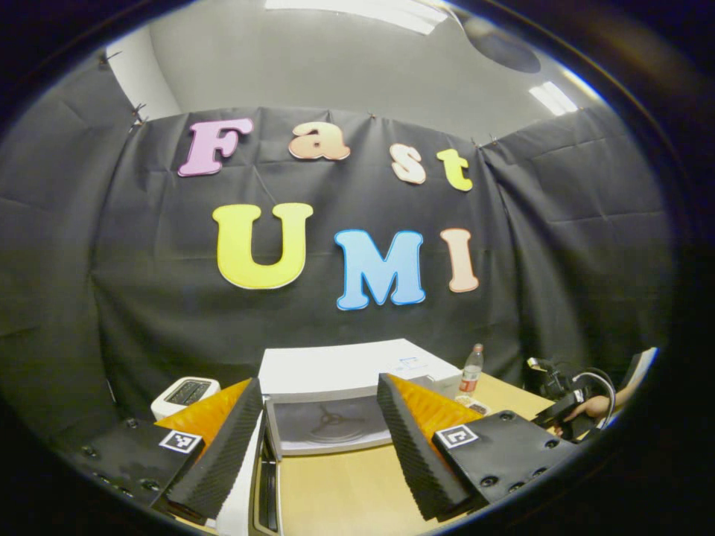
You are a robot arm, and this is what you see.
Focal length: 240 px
The point at (461,333) lies at roughly 96.3 centimetres from the camera.
The straight-line distance between the point at (178,372) and the point at (305,133) is 119.3 centimetres.
From the viewpoint of this photo, the point at (337,429) is 51.0 centimetres away.
The depth of the point at (474,332) is 97.6 centimetres.
Between the point at (277,285) and the point at (305,133), the one more in the foreground is the point at (277,285).
